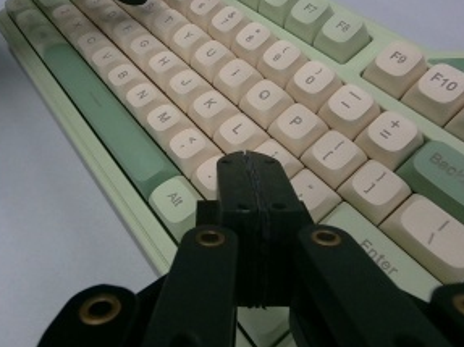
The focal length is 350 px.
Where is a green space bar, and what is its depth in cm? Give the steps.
Position in the image: (144, 162)
Edge pixels: (92, 127), (120, 105)
Size in pixels = √((120 - 92)² + (127 - 105)²) = 36 px
Real size ≈ 1.6 cm
Distance from the camera = focal length · real size / size in pixels = 350 · 1.6 / 36 = 15.6 cm
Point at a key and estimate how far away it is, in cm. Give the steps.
Position in the image: (445, 246)
Edge pixels: (417, 261), (453, 219)
Size in pixels = √((453 - 417)² + (261 - 219)²) = 55 px
Real size ≈ 1.7 cm
Distance from the camera = focal length · real size / size in pixels = 350 · 1.7 / 55 = 10.8 cm
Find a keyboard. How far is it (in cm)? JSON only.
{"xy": [406, 129], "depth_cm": 12.4}
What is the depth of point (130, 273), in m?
0.15
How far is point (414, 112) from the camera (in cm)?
13.4
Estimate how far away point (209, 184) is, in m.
0.13
